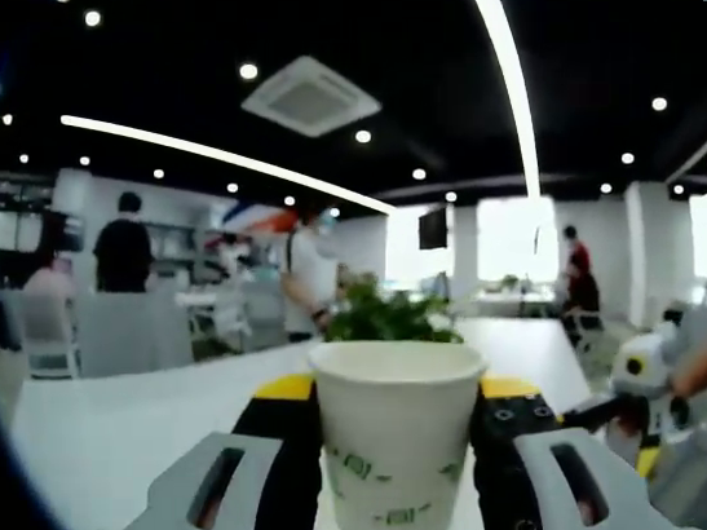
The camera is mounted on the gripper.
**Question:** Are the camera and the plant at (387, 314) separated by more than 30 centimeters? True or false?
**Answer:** True.

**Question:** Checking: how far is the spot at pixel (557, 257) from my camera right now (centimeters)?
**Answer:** About 401.7 centimeters.

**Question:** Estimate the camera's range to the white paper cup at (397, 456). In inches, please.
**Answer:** About 3.0 inches.

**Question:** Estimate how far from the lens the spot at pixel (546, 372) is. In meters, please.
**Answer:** About 0.702 meters.

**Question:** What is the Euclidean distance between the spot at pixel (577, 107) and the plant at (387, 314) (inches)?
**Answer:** About 123.3 inches.

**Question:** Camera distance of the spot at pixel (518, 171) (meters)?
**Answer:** About 3.729 meters.

